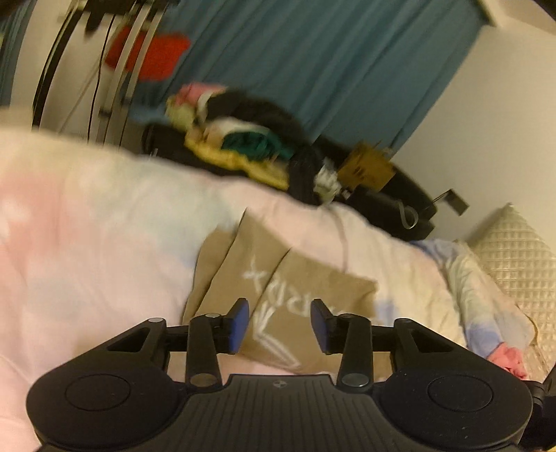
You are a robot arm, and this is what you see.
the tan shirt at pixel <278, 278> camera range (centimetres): 29.1
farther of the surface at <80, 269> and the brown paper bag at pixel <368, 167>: brown paper bag at pixel <368, 167>
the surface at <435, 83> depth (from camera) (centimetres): 134.6
